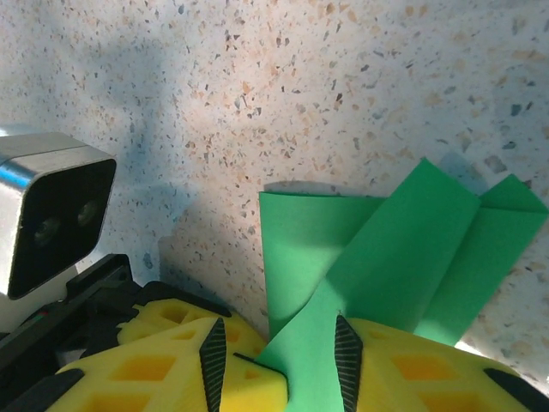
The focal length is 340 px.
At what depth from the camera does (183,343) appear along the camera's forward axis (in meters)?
0.07

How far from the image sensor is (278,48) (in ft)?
0.35

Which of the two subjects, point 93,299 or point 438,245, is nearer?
point 438,245

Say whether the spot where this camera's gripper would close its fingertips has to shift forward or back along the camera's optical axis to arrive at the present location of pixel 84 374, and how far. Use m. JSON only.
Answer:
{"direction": "back", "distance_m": 0.031}

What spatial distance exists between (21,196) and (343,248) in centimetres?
9.1

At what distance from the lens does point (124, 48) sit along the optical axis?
0.16 m

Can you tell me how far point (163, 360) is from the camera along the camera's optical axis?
0.229ft

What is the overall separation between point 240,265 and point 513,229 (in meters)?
0.10

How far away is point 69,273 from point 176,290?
4.8 cm

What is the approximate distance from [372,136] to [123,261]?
143 mm

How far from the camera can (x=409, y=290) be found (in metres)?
0.09

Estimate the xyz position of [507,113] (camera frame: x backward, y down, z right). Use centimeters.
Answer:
(-7.6, -2.2, 5.3)

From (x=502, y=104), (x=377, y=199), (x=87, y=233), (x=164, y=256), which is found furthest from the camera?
(x=164, y=256)

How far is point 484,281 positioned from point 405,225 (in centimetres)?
2.4

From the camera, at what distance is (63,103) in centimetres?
20.5

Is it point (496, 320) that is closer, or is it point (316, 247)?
point (496, 320)

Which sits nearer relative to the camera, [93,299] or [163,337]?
[163,337]

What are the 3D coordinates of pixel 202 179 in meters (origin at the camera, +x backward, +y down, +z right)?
(-0.143, -0.013, -0.031)

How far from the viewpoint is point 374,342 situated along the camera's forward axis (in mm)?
74

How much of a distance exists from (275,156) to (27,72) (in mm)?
215

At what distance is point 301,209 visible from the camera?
0.371ft

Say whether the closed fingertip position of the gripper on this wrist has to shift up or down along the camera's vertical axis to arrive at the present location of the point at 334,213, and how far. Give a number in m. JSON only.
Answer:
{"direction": "up", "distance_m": 0.033}

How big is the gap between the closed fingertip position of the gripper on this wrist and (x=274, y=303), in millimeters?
37

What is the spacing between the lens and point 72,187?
10.3cm

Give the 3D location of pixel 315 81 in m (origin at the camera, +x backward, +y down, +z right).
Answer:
(-0.102, -0.039, 0.012)

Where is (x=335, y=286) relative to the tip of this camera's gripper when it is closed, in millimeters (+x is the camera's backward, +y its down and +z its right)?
(-10, -11, 17)

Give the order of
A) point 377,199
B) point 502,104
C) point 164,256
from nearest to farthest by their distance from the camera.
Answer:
point 502,104 → point 377,199 → point 164,256
